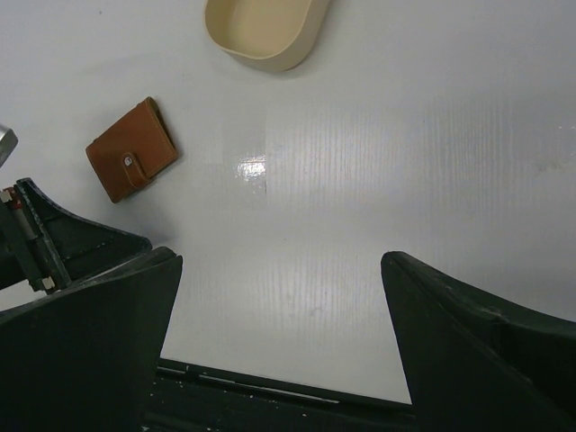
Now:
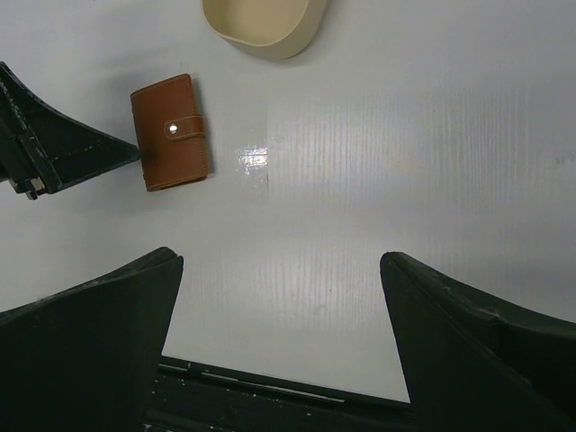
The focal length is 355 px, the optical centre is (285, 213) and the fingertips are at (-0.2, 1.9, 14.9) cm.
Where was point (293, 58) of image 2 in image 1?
[291, 70]
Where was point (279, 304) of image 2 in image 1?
[276, 306]
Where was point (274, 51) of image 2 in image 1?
[273, 64]
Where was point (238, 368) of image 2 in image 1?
[234, 370]
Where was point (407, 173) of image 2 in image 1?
[399, 180]
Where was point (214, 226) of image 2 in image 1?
[213, 231]
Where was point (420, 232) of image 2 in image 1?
[413, 237]
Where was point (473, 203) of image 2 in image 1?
[462, 209]
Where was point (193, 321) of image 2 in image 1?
[191, 324]
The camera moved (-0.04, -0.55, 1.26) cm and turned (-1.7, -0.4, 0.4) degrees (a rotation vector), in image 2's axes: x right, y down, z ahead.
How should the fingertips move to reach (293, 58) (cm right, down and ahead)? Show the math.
In image 1: (291, 70)
Lens distortion: small
Corrected for the turn = (291, 70) rotated by (1.7, 0.4, -0.4) degrees = (293, 58)
Disparity in x = 293 - 293 = 0 px, too small to triangulate
Depth ≈ 32.1 cm
Right of the camera ≈ 0.7 cm
Down from the camera ≈ -14.2 cm
Offset = (right, down, depth) - fingertips = (0.7, -14.2, 32.1) - (-0.2, 1.9, 14.9) = (0.9, -16.1, 17.2) cm
Between the fingers? no
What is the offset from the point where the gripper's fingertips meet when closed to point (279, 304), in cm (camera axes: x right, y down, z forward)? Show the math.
In image 1: (276, 306)
Lens distortion: small
Corrected for the turn = (276, 306) rotated by (1.7, 0.4, -0.4) degrees = (279, 295)
Disparity in y = 295 - 304 = -9 px, too small to triangulate
Depth ≈ 33.8 cm
Right of the camera = (x - centre x) · depth / focal length = (279 - 285) · 33.8 / 355 = -0.6 cm
Down from the camera = (y - centre y) · depth / focal length = (304 - 213) · 33.8 / 355 = 8.7 cm
Offset = (right, down, depth) - fingertips = (-0.6, 8.7, 33.8) - (-0.2, 1.9, 14.9) = (-0.4, 6.8, 18.9) cm
Between the fingers? no
